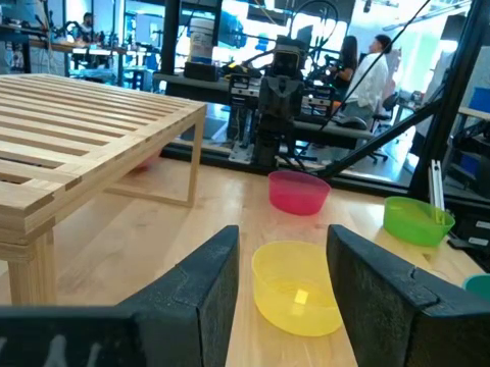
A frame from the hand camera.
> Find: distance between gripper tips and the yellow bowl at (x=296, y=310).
~0.224 m
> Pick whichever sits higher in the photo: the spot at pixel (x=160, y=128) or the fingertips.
the spot at pixel (x=160, y=128)
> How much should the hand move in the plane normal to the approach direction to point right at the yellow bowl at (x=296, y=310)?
0.028 m right; 0.159 m down
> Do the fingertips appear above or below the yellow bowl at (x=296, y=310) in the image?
above
